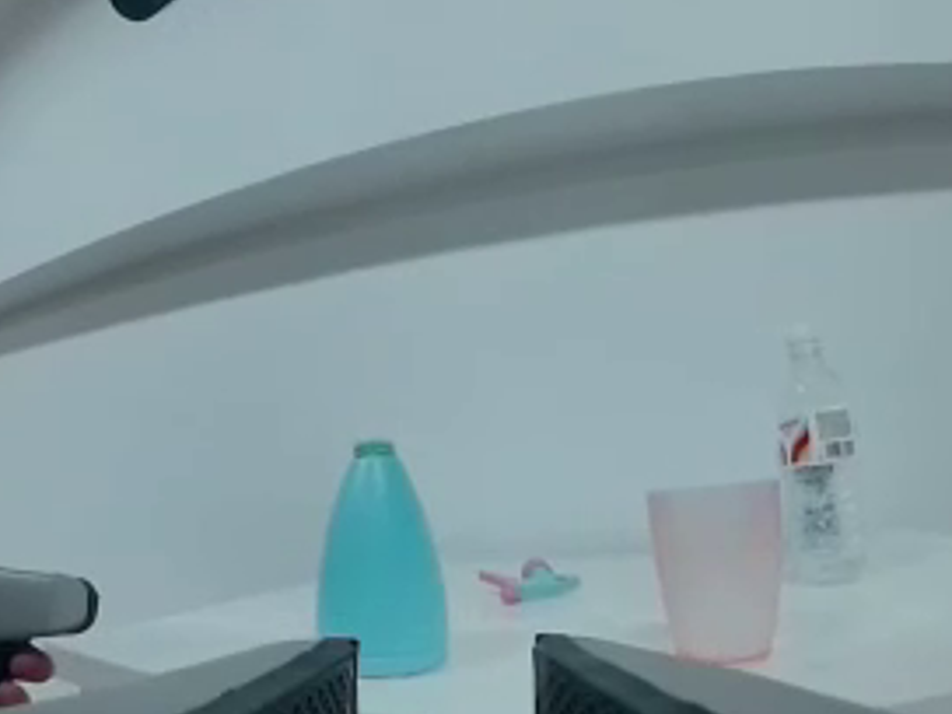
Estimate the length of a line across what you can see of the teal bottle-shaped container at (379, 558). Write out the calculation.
Physical size ~ 6.6 cm
Edges: (323, 558), (435, 558)
Size in pixels = 435 - 323 = 112 px
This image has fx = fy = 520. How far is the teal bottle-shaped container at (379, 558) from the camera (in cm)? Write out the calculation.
Distance = focal length * physical size / size in pixels = 520 * 6.6 / 112 = 30.6 cm
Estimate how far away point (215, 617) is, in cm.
43.9
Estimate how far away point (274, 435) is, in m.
1.047
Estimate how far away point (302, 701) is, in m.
0.091
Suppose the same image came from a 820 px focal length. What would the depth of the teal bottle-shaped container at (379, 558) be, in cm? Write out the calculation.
Distance = focal length * physical size / size in pixels = 820 * 6.6 / 112 = 48.3 cm
